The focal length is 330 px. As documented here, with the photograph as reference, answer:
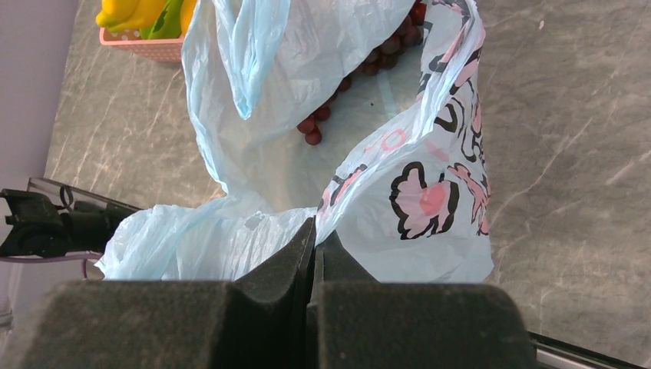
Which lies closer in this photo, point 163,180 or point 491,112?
point 491,112

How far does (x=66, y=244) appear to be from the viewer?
0.48 m

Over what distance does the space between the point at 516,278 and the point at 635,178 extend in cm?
12.5

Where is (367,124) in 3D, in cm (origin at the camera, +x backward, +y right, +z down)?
(-37.7, 4.0, -6.5)

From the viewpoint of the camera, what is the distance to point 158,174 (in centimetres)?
52.6

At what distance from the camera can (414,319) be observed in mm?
31

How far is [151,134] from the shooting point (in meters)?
0.54

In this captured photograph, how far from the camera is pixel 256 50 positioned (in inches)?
8.01

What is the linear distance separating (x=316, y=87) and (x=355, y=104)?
0.09 m

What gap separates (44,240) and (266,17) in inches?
18.44

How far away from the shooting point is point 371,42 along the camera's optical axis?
0.28m

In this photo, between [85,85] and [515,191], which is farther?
[85,85]

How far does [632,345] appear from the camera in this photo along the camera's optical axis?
0.26 m

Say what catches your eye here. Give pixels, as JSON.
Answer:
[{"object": "light-blue plastic bag", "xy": [253, 238]}]

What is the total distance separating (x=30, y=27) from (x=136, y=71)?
0.29 meters

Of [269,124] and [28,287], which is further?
[28,287]

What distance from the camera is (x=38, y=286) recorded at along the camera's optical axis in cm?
64.4

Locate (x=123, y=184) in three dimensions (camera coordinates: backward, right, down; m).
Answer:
(-0.564, -0.355, 0.002)
